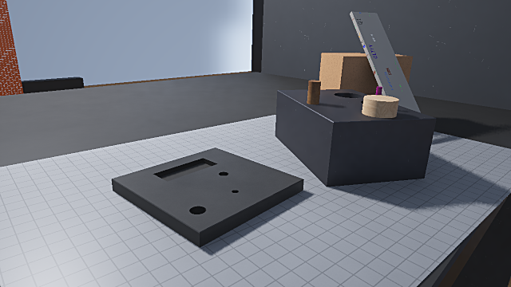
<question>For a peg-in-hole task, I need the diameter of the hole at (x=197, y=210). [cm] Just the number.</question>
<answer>1.2</answer>
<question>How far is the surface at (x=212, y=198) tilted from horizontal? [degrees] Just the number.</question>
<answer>0</answer>
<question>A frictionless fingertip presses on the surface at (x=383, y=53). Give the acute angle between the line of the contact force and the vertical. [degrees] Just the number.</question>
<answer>48</answer>
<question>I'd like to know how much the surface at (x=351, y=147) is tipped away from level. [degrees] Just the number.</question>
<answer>90</answer>
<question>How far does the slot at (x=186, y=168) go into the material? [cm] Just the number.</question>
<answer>0.5</answer>
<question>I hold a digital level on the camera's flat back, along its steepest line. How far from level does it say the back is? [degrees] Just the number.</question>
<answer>71</answer>
